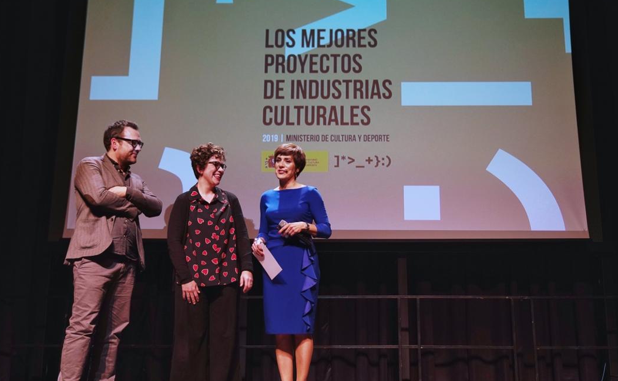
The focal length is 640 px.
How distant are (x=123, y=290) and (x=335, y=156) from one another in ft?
5.18

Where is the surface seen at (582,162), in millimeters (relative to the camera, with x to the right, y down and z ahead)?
(1645, -170, 3782)

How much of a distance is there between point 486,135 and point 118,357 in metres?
2.66

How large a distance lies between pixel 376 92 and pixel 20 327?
264 centimetres

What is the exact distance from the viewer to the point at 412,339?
13.1ft

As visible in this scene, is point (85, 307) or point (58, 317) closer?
point (85, 307)

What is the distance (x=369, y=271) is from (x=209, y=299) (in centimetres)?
176

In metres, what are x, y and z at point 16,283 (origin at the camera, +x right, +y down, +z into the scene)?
(-1.84, 0.58, 4.06)

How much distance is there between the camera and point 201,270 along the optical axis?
2.46 m

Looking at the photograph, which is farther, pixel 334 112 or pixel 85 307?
pixel 334 112

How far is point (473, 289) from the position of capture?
397cm

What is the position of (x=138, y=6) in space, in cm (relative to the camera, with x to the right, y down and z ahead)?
(-107, -115, 405)

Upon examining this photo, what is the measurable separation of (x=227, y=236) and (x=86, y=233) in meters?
0.54

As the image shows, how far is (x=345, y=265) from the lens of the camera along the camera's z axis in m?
4.07

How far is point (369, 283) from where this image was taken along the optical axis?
4.04m

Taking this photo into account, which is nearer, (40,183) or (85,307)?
(85,307)

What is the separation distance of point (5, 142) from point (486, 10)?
3172mm

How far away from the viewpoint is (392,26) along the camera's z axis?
155 inches

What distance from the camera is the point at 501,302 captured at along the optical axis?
3.98 meters

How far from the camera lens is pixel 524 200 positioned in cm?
362

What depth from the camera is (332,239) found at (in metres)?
3.66
